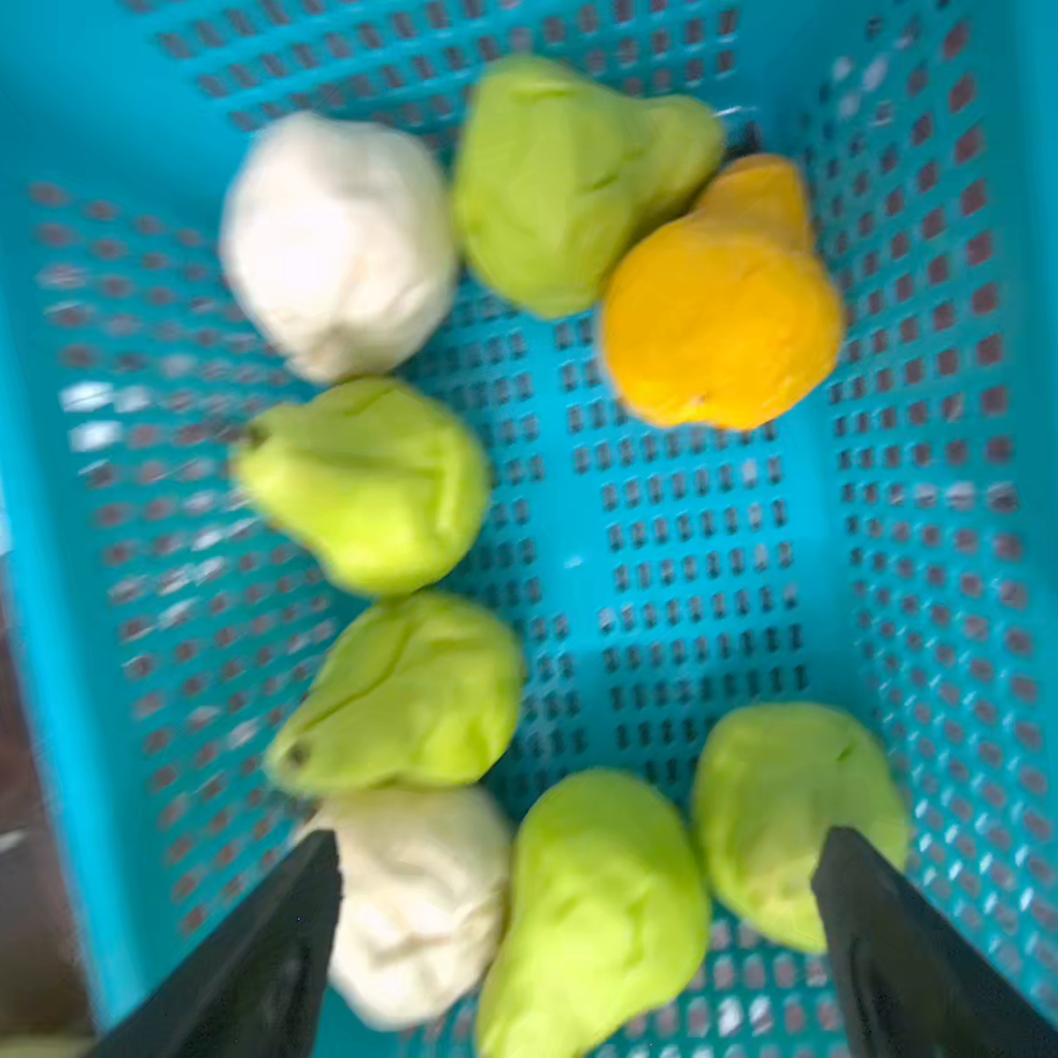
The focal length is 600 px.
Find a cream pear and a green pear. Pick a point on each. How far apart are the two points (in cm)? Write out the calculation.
Cream pear: at (414, 897), depth ≈ 19.5 cm
Green pear: at (591, 914), depth ≈ 18.1 cm
Difference in the image plane ≈ 5.8 cm
Depth difference = 19.5 − 18.1 = 1.4 cm
Straight-line distance = √(difference in the image plane² + depth difference²) = √(5.8² + 1.4²) = 6.0 cm
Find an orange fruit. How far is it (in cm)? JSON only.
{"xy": [718, 310], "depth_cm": 16.4}
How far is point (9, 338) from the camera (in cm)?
15.5
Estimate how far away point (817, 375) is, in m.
0.181
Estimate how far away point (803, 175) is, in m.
0.201
